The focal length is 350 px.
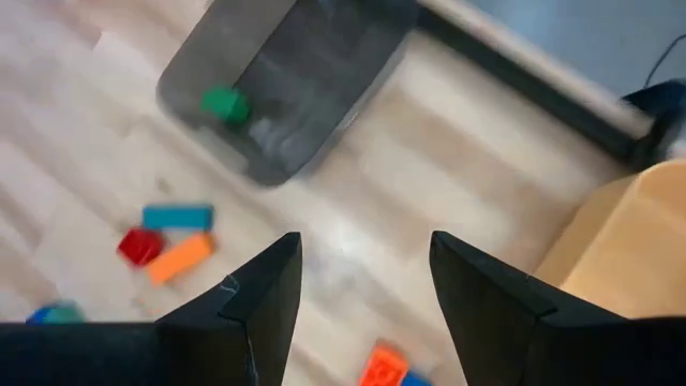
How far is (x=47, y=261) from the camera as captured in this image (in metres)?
0.392

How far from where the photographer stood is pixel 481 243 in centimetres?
32.1

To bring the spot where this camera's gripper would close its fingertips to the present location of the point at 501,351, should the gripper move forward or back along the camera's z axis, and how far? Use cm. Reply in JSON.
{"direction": "back", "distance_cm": 3.9}

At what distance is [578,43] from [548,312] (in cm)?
132.6

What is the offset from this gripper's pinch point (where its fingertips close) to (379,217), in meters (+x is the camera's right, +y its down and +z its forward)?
(0.026, 0.005, 0.226)

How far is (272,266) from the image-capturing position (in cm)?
8.0

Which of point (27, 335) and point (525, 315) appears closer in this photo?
point (27, 335)

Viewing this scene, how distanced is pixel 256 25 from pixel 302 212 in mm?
185

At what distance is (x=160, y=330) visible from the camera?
3.5cm

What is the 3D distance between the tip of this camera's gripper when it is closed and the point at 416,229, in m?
0.229

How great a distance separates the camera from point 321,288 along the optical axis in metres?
0.343

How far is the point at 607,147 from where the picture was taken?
29.5cm

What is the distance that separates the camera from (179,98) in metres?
0.298

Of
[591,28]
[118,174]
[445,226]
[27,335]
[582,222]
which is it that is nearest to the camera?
[27,335]

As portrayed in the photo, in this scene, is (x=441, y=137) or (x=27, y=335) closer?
(x=27, y=335)

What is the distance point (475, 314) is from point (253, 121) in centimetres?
31.7

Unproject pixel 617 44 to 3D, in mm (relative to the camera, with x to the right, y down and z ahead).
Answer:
(849, -454, 1058)

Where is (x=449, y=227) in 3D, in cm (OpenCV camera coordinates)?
(10.1, 3.3, 32.5)

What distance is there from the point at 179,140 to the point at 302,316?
0.735ft

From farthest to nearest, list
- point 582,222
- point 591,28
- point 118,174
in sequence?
point 591,28
point 118,174
point 582,222

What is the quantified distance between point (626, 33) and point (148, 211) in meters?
1.375

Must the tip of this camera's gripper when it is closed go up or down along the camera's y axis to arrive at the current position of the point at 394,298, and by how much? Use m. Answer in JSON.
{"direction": "down", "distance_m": 0.083}

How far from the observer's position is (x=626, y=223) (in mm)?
298

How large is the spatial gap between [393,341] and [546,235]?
0.561 ft

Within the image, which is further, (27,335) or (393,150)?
(393,150)

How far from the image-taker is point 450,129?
326 mm

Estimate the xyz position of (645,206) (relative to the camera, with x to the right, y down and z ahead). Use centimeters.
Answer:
(26.0, 1.2, 29.5)
